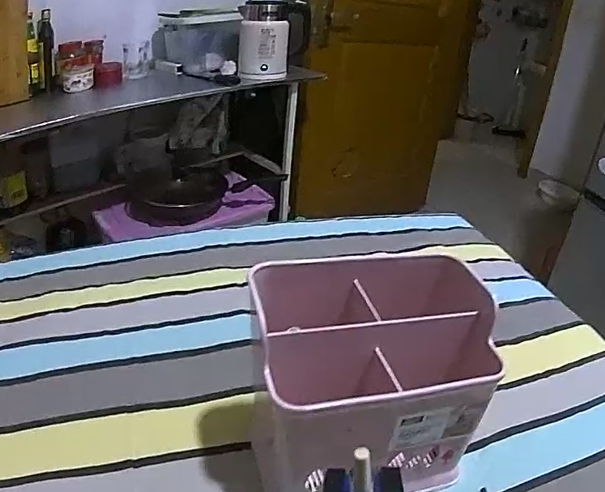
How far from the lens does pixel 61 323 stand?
1.488 feet

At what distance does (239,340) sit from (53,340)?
0.18 m

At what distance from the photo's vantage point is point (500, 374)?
0.903 feet

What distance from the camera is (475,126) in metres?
3.60

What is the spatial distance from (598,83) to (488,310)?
2933 millimetres

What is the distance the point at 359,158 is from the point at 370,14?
57.5 cm

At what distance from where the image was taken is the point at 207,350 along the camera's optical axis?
42.9cm

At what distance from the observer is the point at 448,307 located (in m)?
0.33

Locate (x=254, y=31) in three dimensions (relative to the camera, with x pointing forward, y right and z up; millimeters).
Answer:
(1331, -146, 619)

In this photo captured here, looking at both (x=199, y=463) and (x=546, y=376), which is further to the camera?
(x=546, y=376)

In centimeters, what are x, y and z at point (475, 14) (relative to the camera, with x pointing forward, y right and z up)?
(320.0, 116.4, 173.7)

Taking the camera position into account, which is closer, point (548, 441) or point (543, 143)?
point (548, 441)

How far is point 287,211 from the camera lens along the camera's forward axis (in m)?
1.71

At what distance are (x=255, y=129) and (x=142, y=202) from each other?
522 mm

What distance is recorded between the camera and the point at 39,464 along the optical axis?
312 mm

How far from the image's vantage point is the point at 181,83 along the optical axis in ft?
4.45

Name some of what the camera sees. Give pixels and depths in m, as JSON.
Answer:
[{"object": "pink utensil holder", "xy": [377, 357], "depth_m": 0.292}, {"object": "yellow door", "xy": [383, 9], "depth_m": 1.661}, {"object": "steel counter", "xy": [83, 114], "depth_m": 1.099}, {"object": "striped tablecloth", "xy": [43, 447], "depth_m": 0.326}]
